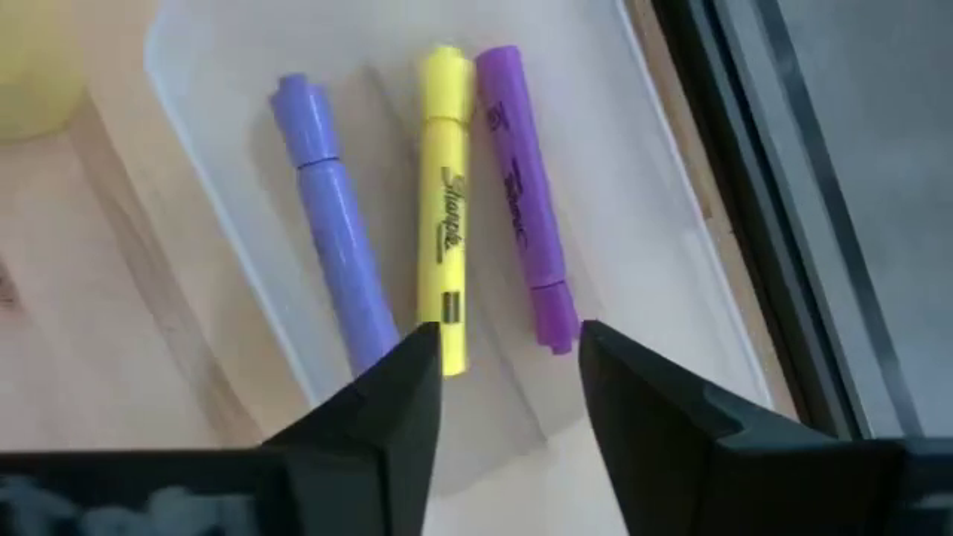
(1) Which direction, left or right from the camera's perspective, does the blue cap at (x=300, y=99) travel if someone pushes it directly away from the pale purple marker at (x=504, y=94)?
Solution: left
(2) After a horizontal mirror of the image, is the long yellow marker at (x=448, y=67) found to the left or right of the blue cap at (x=300, y=99)?
Solution: left
